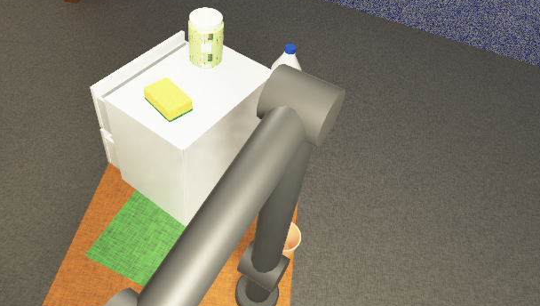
Relative to the camera, the jar at pixel 205,37 sits at a depth of 99.1 cm.
Relative to the camera, the spot at pixel 172,124 sits at a depth of 92.8 cm.
Relative to the camera, the sponge at pixel 168,99 sits at a depth of 92.9 cm.
